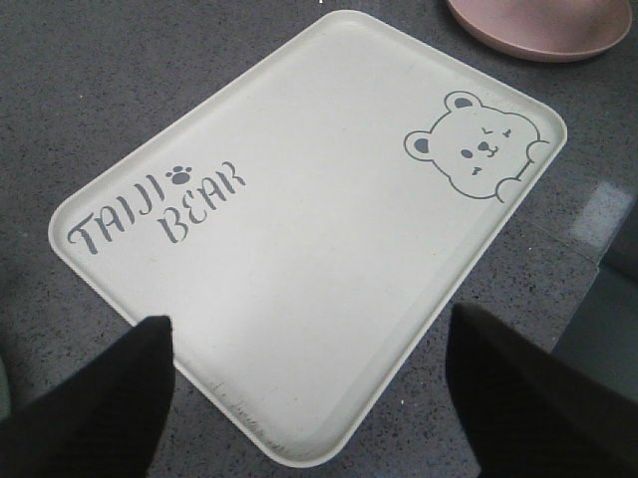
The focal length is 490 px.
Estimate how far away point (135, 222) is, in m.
0.379
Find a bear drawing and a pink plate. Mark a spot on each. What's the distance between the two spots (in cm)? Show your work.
Bear drawing: at (479, 144), depth ≈ 43.4 cm
Pink plate: at (539, 30), depth ≈ 52.4 cm
Gap across the image ≈ 16.4 cm
Depth gap = 52.4 − 43.4 = 9.0 cm
Straight-line distance = √(gap across the image² + depth gap²) = √(16.4² + 9.0²) = 18.7 cm
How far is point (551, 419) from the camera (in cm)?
7.5
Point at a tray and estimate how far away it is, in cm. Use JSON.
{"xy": [309, 216], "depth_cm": 38.8}
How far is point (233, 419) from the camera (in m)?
0.294
